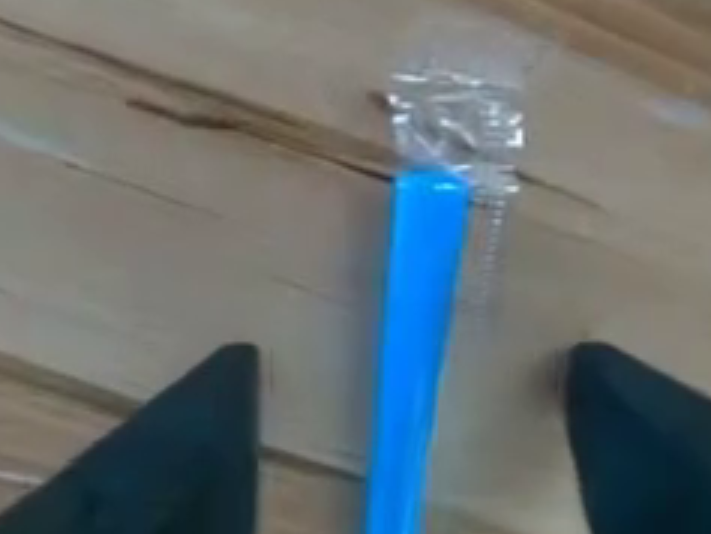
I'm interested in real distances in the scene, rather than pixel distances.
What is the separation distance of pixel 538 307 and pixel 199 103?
0.136 feet

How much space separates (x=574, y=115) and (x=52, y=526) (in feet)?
0.197

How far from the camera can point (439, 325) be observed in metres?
0.104

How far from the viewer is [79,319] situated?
0.104 meters

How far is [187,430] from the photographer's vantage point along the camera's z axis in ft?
0.270

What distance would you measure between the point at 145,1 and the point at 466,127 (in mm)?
33

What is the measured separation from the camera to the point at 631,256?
0.102 metres

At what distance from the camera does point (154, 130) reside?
0.094 m

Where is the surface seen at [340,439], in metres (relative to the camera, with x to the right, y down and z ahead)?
(-0.002, 0.019, 0.112)

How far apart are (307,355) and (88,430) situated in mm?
27

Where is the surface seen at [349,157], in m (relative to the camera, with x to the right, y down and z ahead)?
(-0.001, -0.011, 0.096)

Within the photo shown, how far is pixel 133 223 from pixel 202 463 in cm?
3.1

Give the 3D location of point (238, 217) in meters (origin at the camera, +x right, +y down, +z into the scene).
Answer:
(-0.012, -0.005, 0.099)

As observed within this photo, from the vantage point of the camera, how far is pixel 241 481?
0.092 m

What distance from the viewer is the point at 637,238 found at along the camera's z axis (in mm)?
101

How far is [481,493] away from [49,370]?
0.051 m

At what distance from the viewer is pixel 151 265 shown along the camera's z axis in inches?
3.98

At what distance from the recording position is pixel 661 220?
10.0 centimetres
